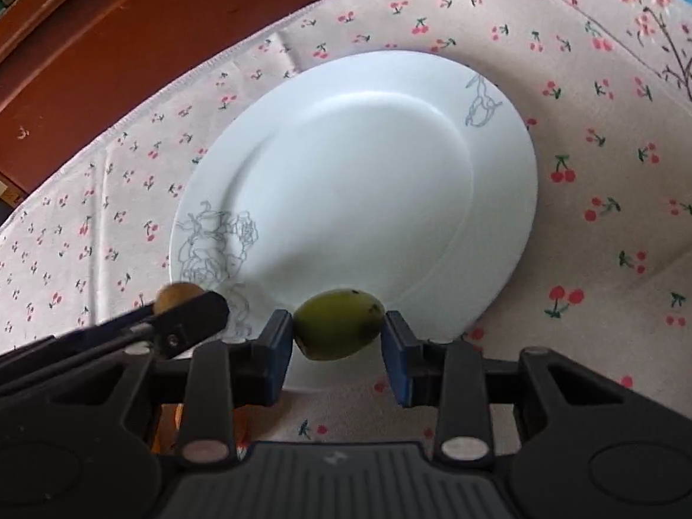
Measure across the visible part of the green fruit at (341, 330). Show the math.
Real size ≈ 2.2 cm
Endpoints: (328, 291), (350, 355)
Size in the image = √((350 - 328)² + (355 - 291)²) = 68 px
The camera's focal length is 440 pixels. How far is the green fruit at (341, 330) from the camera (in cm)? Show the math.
Distance = focal length · real size / size in the image = 440 · 2.2 / 68 = 14.2 cm
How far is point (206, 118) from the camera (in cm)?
32.9
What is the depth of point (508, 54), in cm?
24.2
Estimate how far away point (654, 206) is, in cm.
16.0
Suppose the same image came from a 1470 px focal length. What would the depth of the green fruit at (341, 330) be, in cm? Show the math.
Distance = focal length · real size / size in the image = 1470 · 2.2 / 68 = 47.6 cm
